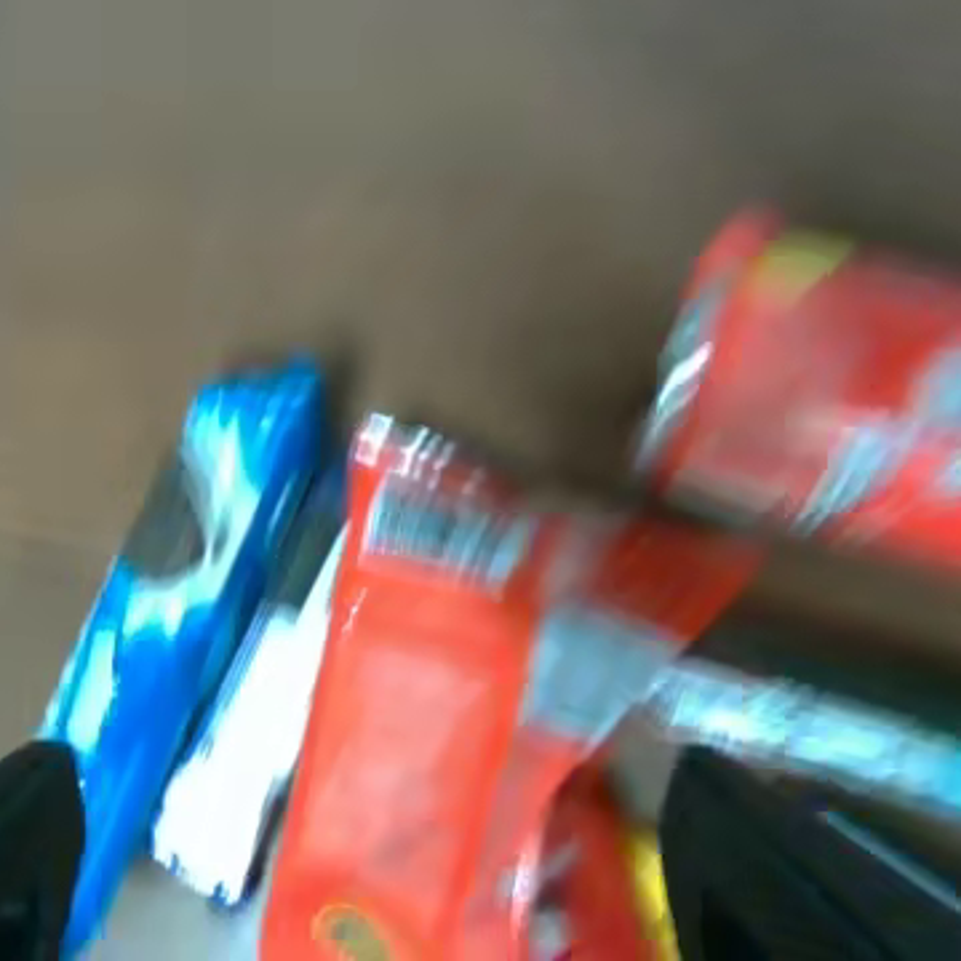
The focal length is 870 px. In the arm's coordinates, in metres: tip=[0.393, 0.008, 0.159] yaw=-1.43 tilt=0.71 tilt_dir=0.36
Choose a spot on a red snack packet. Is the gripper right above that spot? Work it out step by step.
Red snack packet: pixel (492, 666)
Spot straight below the gripper: (451, 731)
Error right in the image ~ 0.010 m
Error up in the image ~ 0.016 m
Image right, in the arm's axes = (cos(yaw), sin(yaw)) = (cos(-1.43), sin(-1.43)) = (0.140, -0.990)
Image up, in the arm's axes = (-sin(yaw), cos(yaw)) = (0.990, 0.140)
Move = error right * image right + error up * image up = 0.010 * (0.140, -0.990) + 0.016 * (0.990, 0.140) = (0.017, -0.008) m
Goal = tip + move = (0.393, 0.008) + (0.017, -0.008) = (0.410, 0.000) m
Length of the move = sqrt(0.017**2 + (-0.008)**2) = 0.019 m
Lined up (within 0.02 m)? 0.019 < 0.02, so yes
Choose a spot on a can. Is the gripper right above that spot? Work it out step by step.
Can: pixel (930, 415)
Spot straight below the gripper: (451, 731)
Error right in the image ~ 0.108 m
Error up in the image ~ 0.070 m
Image right, in the arm's axes = (cos(yaw), sin(yaw)) = (cos(-1.43), sin(-1.43)) = (0.140, -0.990)
Image up, in the arm's axes = (-sin(yaw), cos(yaw)) = (0.990, 0.140)
Move = error right * image right + error up * image up = 0.108 * (0.140, -0.990) + 0.070 * (0.990, 0.140) = (0.084, -0.097) m
Goal = tip + move = (0.393, 0.008) + (0.084, -0.097) = (0.477, -0.089) m
Length of the move = sqrt(0.084**2 + (-0.097)**2) = 0.128 m
Lined up (within 0.02 m)? 0.128 >= 0.02, so no
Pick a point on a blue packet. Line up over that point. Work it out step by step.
Blue packet: pixel (182, 588)
Spot straight below the gripper: (451, 731)
Error right in the image ~ -0.074 m
Error up in the image ~ 0.037 m
Image right, in the arm's axes = (cos(yaw), sin(yaw)) = (cos(-1.43), sin(-1.43)) = (0.140, -0.990)
Image up, in the arm's axes = (-sin(yaw), cos(yaw)) = (0.990, 0.140)
Move = error right * image right + error up * image up = -0.074 * (0.140, -0.990) + 0.037 * (0.990, 0.140) = (0.026, 0.078) m
Goal = tip + move = (0.393, 0.008) + (0.026, 0.078) = (0.419, 0.086) m
Length of the move = sqrt(0.026**2 + 0.078**2) = 0.082 m
Lined up before the move (within 0.02 m)? 0.082 >= 0.02, so no
